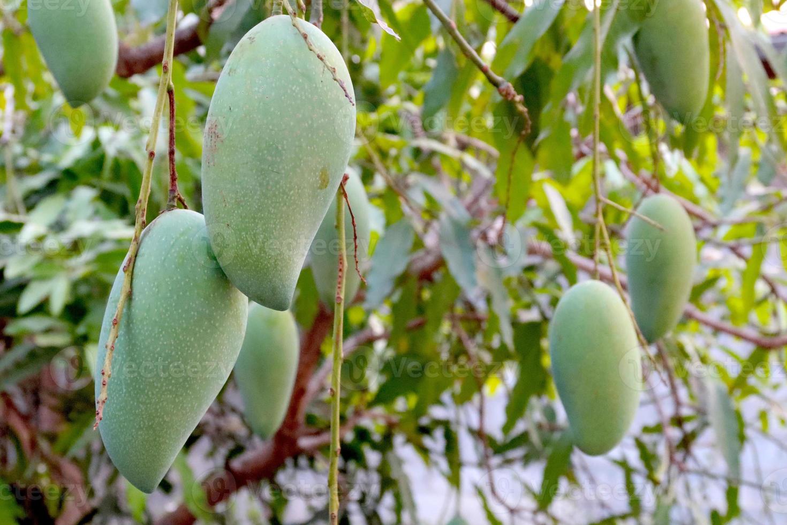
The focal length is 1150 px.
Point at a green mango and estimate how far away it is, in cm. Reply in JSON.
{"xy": [273, 154], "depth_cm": 49.4}
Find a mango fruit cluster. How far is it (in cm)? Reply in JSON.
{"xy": [236, 252], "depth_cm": 49.7}
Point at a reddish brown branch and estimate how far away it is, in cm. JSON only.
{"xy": [353, 231], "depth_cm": 63.3}
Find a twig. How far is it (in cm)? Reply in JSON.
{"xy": [173, 171], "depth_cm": 54.5}
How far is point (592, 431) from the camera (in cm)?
68.3
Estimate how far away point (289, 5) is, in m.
0.526
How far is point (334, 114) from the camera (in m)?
0.507
